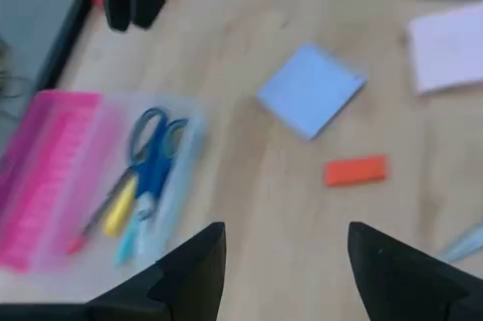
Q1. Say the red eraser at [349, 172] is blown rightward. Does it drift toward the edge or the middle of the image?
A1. The edge.

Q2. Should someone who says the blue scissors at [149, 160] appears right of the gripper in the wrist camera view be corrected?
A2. Yes.

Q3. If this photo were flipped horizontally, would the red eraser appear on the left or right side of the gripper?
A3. Left.

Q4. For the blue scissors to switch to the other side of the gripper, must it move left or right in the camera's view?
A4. Right.

